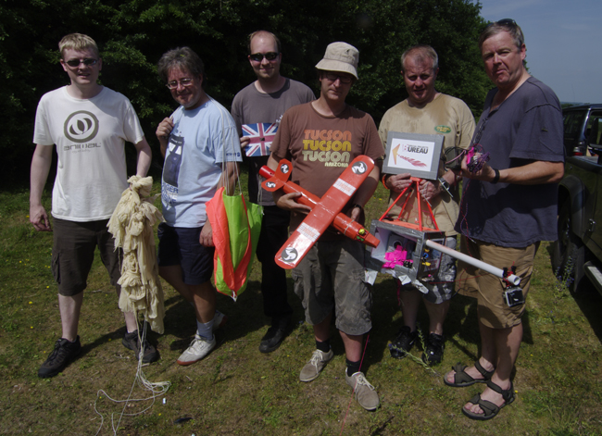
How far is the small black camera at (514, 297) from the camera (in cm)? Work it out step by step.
Endpoints: (511, 285), (511, 307)
True size ≈ 10.5 cm
Size in the image = 307 − 285 = 22 px
Focal length ≈ 390 px
Distance from the camera = focal length × true size / size in the image = 390 × 10.5 / 22 = 186.1 cm
